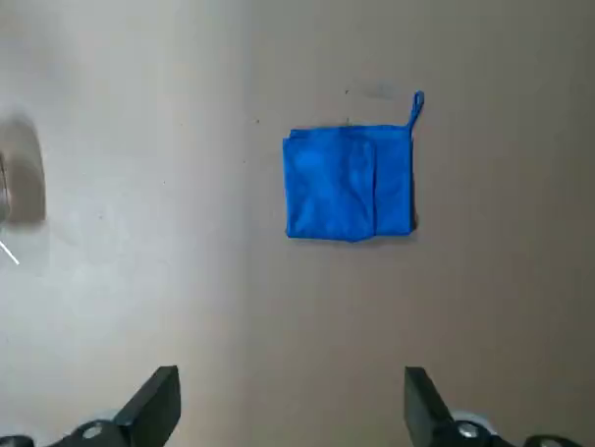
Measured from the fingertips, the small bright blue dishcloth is 0.377 m away.
